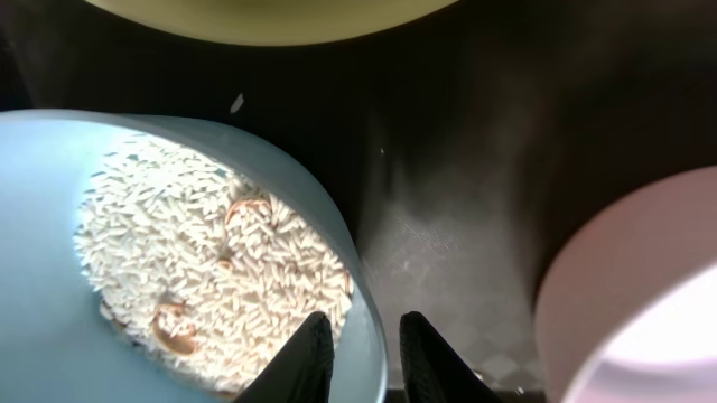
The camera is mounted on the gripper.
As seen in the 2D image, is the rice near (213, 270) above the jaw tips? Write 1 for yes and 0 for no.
1

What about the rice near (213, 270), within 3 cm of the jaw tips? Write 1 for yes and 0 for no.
0

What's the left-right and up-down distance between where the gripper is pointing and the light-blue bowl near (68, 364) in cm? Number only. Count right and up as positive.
(-9.6, -2.8)

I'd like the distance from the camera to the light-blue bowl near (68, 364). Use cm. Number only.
11.9

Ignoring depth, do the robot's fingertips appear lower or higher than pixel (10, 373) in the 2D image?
higher

